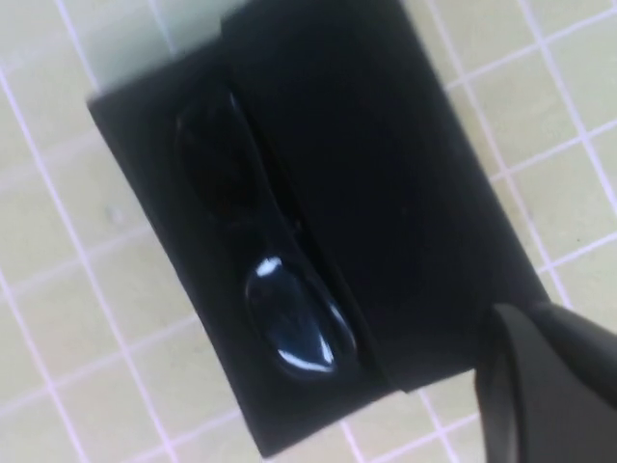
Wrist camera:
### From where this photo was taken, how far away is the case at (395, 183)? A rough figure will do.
Roughly 23 centimetres

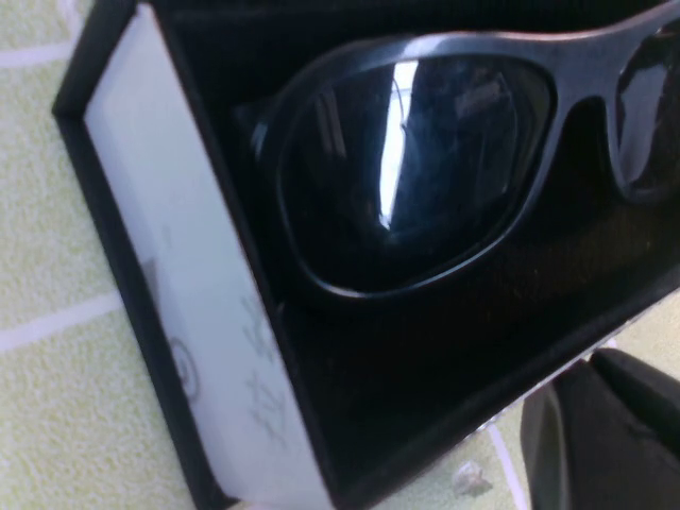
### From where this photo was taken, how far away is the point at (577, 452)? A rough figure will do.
Roughly 8 centimetres

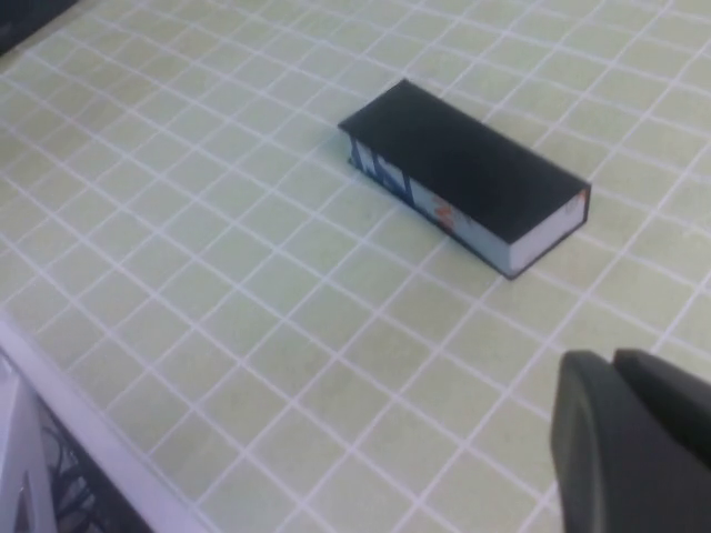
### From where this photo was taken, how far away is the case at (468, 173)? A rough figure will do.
Roughly 44 centimetres

